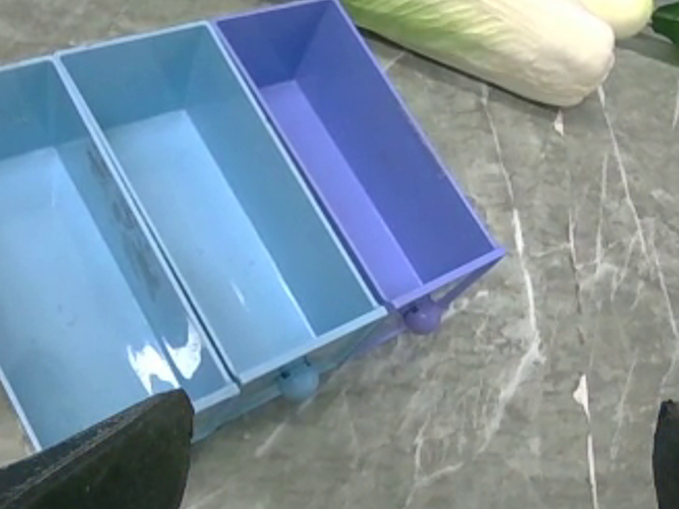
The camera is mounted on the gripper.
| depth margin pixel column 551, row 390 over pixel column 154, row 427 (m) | 0.326 |
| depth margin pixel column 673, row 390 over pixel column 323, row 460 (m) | 0.085 |
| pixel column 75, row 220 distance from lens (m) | 0.415 |
